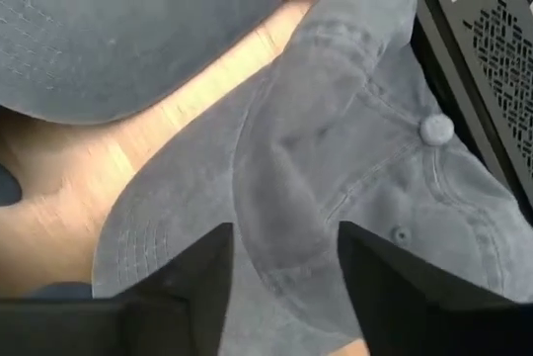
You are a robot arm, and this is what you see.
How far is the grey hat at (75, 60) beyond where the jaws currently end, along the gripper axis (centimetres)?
5.0 centimetres.

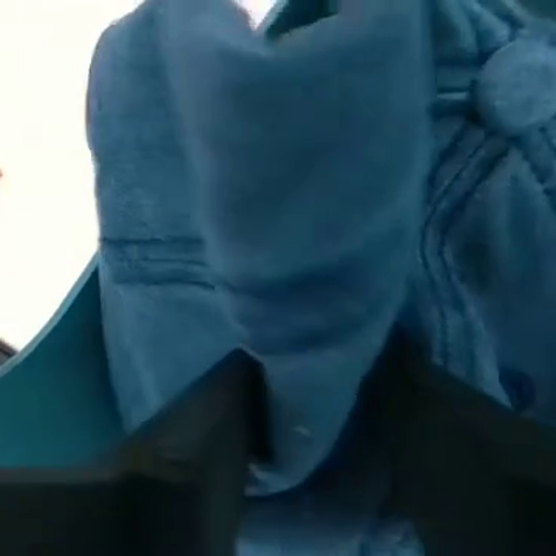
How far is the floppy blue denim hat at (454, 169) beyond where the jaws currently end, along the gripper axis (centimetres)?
1.8 centimetres.

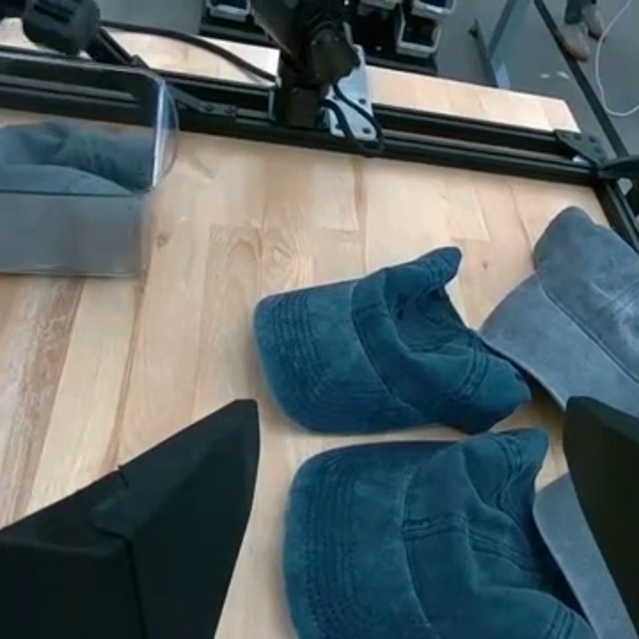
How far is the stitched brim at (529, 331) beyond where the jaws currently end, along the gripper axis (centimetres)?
35.3 centimetres.

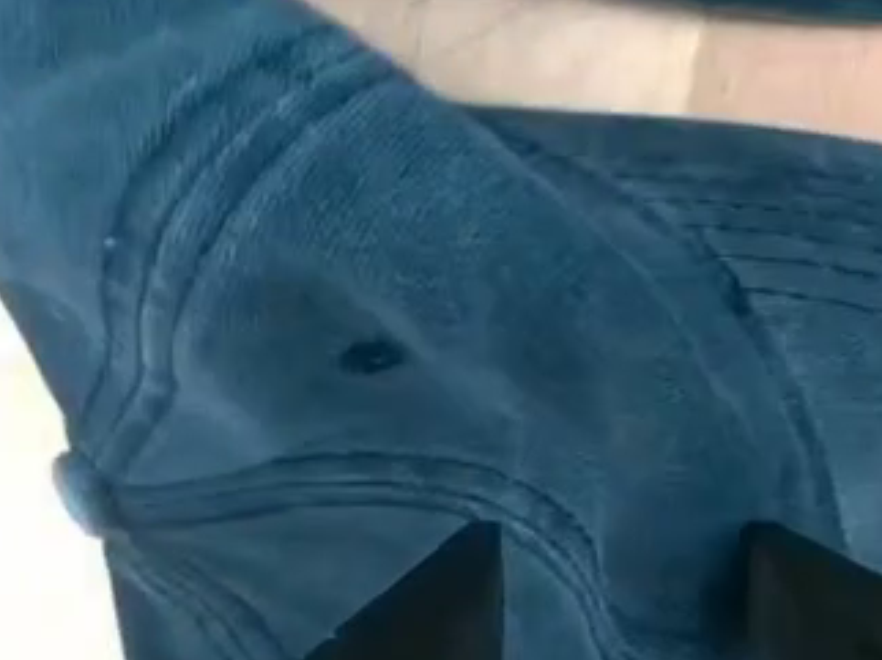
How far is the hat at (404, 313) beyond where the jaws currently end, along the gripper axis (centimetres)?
1.4 centimetres.

